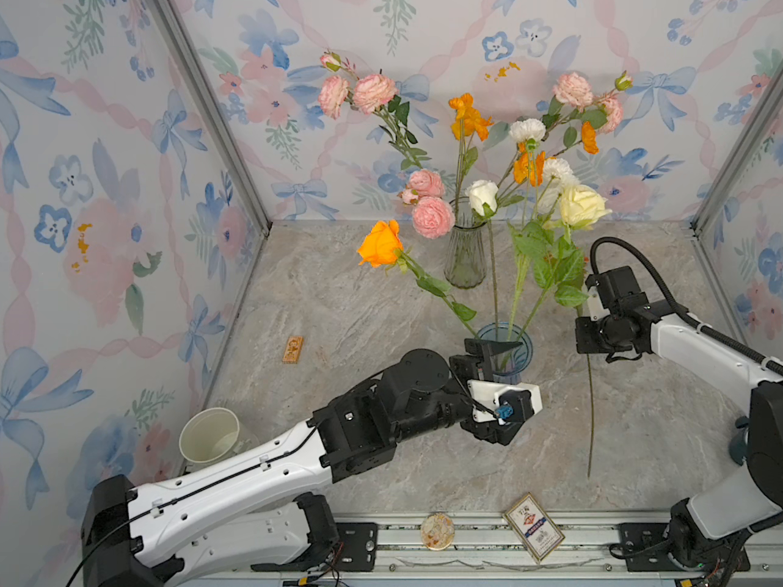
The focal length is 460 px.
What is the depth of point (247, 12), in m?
0.86
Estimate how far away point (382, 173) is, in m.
1.15
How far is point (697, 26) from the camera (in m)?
0.88
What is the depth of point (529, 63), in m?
0.94
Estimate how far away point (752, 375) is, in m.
0.50
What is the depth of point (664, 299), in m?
0.65
